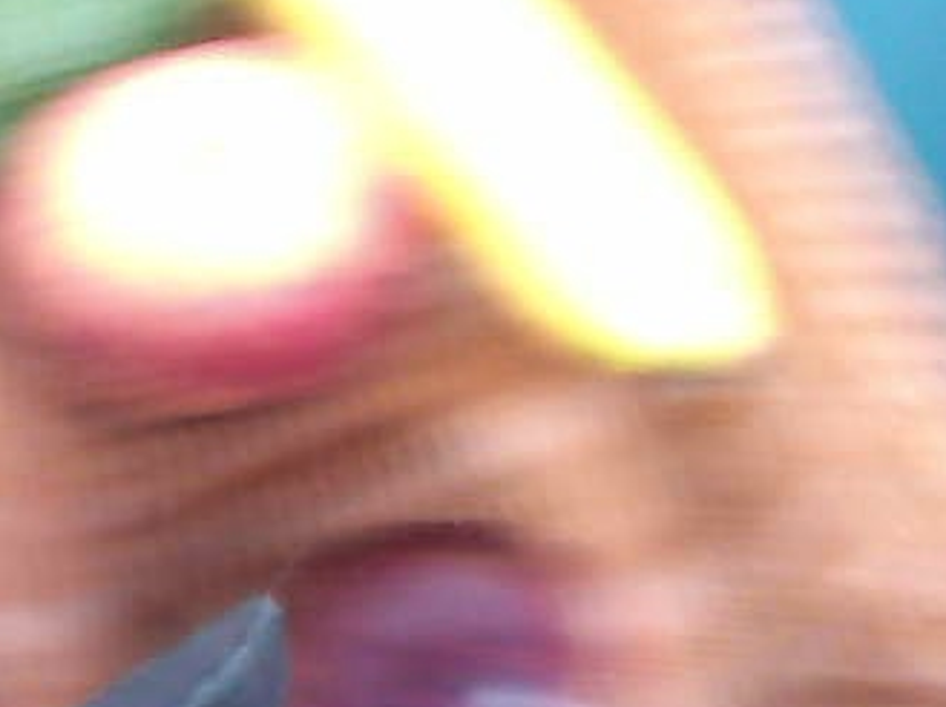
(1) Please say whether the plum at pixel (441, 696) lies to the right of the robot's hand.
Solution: no
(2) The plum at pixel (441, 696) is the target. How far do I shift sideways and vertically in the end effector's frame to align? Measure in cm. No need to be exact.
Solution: left 4 and down 6
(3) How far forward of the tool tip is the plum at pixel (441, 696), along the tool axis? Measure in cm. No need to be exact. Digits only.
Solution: 8
